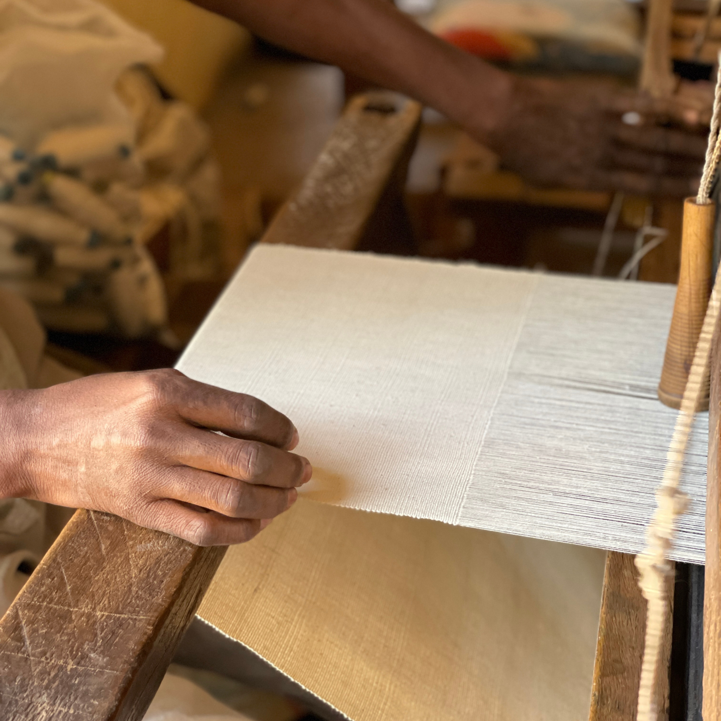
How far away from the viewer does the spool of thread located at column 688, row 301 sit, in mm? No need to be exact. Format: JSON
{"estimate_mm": 790}
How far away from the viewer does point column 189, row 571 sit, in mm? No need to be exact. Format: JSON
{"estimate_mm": 740}
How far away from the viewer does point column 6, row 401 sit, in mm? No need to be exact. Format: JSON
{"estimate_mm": 781}
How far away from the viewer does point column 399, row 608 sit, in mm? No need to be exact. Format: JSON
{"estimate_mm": 884}
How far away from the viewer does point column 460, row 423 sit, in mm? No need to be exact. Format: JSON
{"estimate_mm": 834}
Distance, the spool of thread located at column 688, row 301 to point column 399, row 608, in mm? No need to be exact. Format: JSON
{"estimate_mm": 297}
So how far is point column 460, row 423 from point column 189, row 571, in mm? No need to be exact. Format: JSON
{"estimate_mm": 211}
